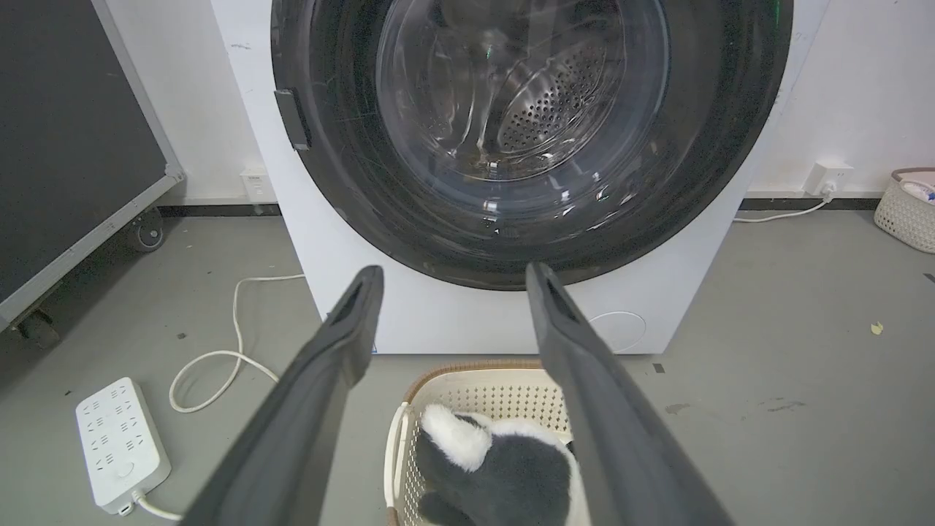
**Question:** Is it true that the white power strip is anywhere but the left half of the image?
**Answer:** no

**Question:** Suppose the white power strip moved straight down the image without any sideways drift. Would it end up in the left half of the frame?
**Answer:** yes

